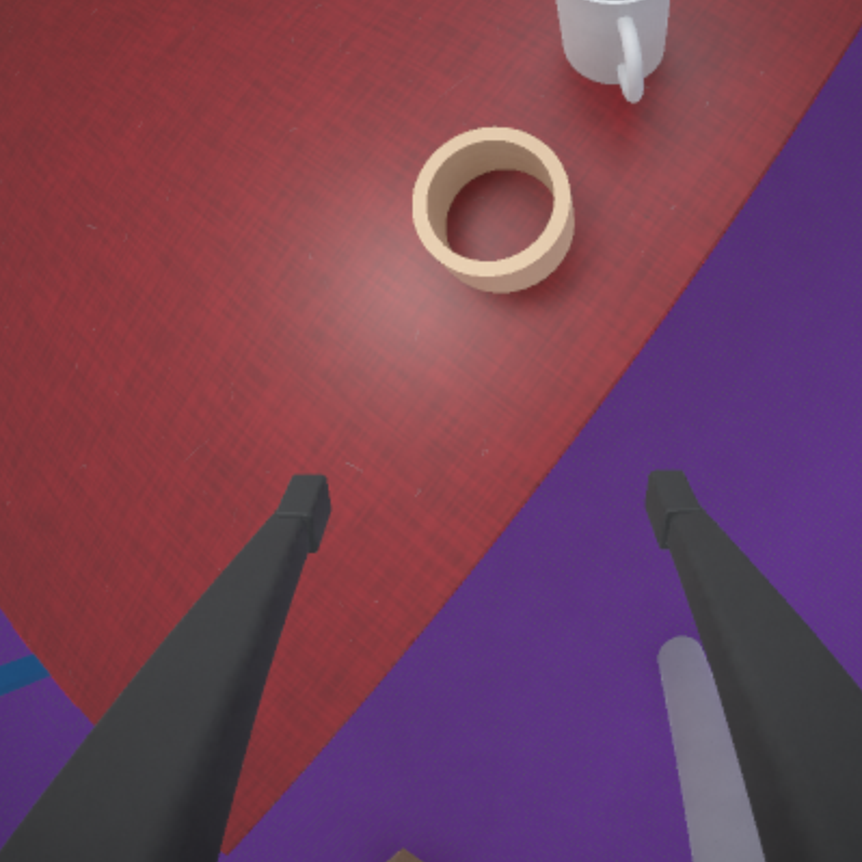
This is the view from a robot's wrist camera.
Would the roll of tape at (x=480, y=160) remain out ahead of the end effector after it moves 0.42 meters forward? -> no
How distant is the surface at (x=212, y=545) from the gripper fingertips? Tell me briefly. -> About 0.361 meters.
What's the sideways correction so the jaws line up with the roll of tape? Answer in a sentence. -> It comes to 0.003 meters to the left.
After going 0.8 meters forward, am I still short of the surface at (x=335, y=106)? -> no
